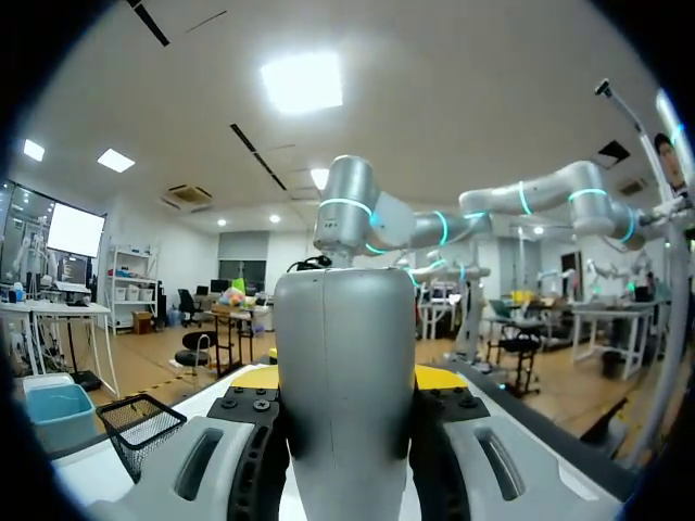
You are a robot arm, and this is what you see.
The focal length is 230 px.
Query: Which one is closer up, pixel x=520, y=394 or pixel x=286, y=364?
Result: pixel x=286, y=364
Query: Which one is closer up, pixel x=528, y=294 or pixel x=403, y=234?
Result: pixel x=403, y=234
Query: Which one is closer up, pixel x=270, y=192 or pixel x=240, y=139?
Result: pixel x=240, y=139
Query: Estimate the camera's range to pixel x=287, y=94. Report lengths in m.
Result: approx. 1.45 m
Query: Kindly provide the distance between pixel x=287, y=94 and pixel x=240, y=139. Report lengths in m.
Result: approx. 0.96 m
